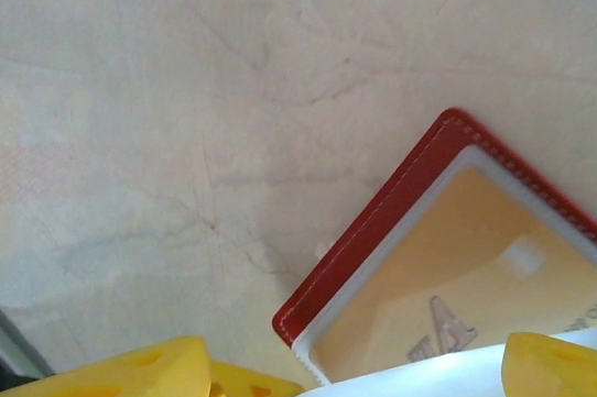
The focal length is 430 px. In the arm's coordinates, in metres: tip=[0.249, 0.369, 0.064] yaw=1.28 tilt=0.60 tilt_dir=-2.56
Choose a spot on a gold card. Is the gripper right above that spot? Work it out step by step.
Gold card: pixel (480, 273)
Going straight down, the gripper lands at: (427, 291)
Offset right in the picture ≈ 0.016 m
Offset up in the picture ≈ 0.008 m
Picture right, in the arm's axes = (cos(yaw), sin(yaw)) = (cos(1.28), sin(1.28)) = (0.287, 0.958)
Picture up, in the arm's axes = (-sin(yaw), cos(yaw)) = (-0.958, 0.287)
Move = offset right * picture right + offset up * picture up = 0.016 * (0.287, 0.958) + 0.008 * (-0.958, 0.287) = (-0.003, 0.018) m
Target = tip + move = (0.249, 0.369) + (-0.003, 0.018) = (0.246, 0.387) m
Length of the move = sqrt((-0.003)^2 + 0.018^2) = 0.018 m
Lined up (within 0.02 m)? 0.018 < 0.02, so yes
